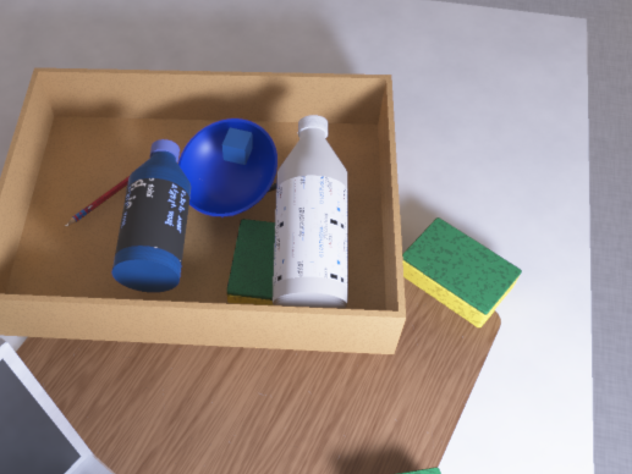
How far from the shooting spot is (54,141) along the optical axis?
83.9cm

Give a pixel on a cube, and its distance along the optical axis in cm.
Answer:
(237, 145), 75.7 cm

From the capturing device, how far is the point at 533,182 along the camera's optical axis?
2.769 ft

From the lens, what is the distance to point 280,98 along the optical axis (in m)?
0.839

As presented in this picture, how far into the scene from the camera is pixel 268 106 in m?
0.851

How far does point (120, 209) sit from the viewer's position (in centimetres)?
78.9

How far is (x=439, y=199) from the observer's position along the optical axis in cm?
82.4

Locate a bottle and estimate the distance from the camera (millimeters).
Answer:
(311,224), 677 millimeters

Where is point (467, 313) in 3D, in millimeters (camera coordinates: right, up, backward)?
(145, -74, -728)

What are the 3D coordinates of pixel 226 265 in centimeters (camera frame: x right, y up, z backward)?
(-9.3, -3.0, -75.5)

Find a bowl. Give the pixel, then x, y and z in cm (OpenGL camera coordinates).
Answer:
(227, 177), at (-9.5, 6.4, -78.8)

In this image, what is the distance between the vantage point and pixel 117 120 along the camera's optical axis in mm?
862

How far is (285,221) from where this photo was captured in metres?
0.688

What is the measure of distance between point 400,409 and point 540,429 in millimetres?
125

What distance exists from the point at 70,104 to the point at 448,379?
52.5 cm
